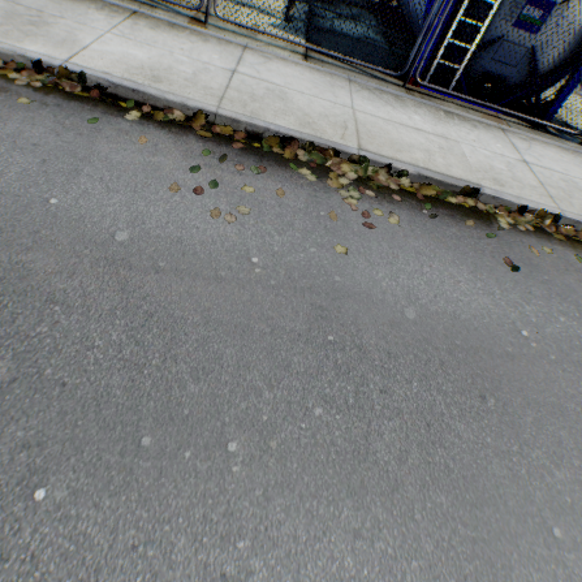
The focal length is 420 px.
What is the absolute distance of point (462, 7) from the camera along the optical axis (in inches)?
285

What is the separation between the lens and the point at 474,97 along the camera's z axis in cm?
883

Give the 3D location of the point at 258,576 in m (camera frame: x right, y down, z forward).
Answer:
(-0.17, 1.43, 2.09)

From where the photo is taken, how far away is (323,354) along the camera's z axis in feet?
10.5

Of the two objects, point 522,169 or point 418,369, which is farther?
point 522,169

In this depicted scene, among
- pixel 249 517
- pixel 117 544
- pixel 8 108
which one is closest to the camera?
pixel 117 544

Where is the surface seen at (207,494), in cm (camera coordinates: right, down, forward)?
(-46, 111, 227)

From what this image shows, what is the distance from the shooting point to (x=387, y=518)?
8.16 feet

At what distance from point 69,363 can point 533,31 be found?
8977 millimetres

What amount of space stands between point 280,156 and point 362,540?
4153 mm

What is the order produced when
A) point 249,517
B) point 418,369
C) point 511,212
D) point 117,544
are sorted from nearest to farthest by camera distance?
point 117,544 → point 249,517 → point 418,369 → point 511,212

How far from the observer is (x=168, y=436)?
241cm

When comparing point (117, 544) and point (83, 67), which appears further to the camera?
point (83, 67)

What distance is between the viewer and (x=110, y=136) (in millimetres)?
4371

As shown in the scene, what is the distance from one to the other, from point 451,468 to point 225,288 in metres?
2.06

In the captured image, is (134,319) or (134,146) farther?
(134,146)

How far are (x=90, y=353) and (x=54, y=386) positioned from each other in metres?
0.29

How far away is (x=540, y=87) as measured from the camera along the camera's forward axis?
831 cm

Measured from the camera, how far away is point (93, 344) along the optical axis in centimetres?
267

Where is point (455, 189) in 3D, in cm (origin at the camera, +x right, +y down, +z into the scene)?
(216, -135, 565)

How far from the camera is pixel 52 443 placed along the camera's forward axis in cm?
220

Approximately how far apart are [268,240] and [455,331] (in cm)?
188

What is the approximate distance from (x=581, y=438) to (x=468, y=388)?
3.08 feet
